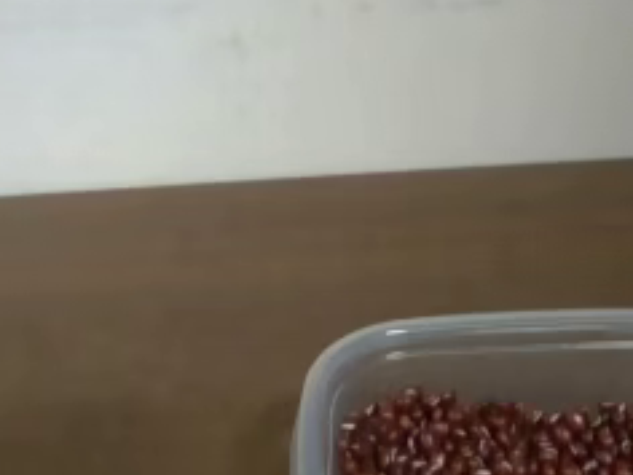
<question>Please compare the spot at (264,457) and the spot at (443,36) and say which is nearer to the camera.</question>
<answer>the spot at (264,457)</answer>
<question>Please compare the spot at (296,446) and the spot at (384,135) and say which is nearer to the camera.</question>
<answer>the spot at (296,446)</answer>
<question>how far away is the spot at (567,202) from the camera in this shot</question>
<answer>about 561 mm</answer>
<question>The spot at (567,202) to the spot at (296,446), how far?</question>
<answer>about 353 mm</answer>
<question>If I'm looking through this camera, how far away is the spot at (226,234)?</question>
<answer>about 559 mm</answer>
